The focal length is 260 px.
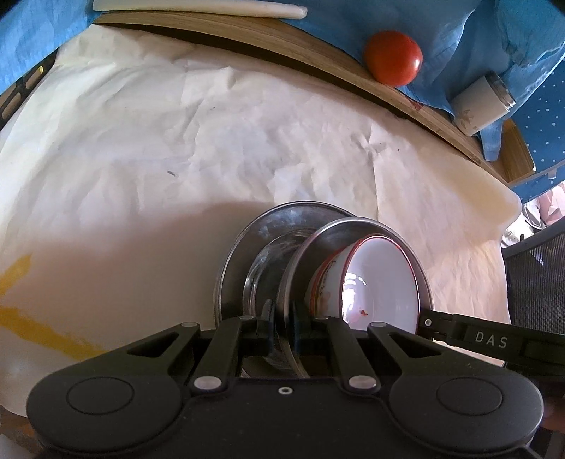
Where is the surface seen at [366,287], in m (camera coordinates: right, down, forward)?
(0.057, 0.028, 0.178)

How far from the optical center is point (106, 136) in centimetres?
18.3

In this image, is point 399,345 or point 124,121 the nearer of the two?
point 399,345

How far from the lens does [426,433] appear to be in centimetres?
3.8

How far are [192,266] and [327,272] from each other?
0.103 m

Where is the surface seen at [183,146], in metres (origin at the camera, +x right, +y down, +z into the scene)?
(-0.091, -0.089, 0.213)

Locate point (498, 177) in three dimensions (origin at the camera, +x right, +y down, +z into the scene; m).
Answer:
(0.393, -0.128, 0.359)

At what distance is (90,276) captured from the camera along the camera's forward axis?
154 mm

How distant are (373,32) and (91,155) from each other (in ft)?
1.099

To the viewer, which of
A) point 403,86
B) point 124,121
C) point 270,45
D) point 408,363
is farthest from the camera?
point 403,86

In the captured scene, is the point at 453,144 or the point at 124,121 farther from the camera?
the point at 453,144

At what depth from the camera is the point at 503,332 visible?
110mm

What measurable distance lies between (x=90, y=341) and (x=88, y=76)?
0.870 feet

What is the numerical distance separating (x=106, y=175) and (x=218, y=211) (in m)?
0.102

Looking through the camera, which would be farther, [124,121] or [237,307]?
[124,121]

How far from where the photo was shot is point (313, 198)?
0.829 ft

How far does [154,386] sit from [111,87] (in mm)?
285

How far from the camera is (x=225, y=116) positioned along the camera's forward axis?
9.44 inches

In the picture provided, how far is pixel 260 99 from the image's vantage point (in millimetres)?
261

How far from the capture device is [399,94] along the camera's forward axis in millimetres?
270

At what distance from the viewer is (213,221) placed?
0.205 metres

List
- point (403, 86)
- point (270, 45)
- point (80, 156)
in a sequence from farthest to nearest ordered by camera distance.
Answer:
point (403, 86) → point (270, 45) → point (80, 156)

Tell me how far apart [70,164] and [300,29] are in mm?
279
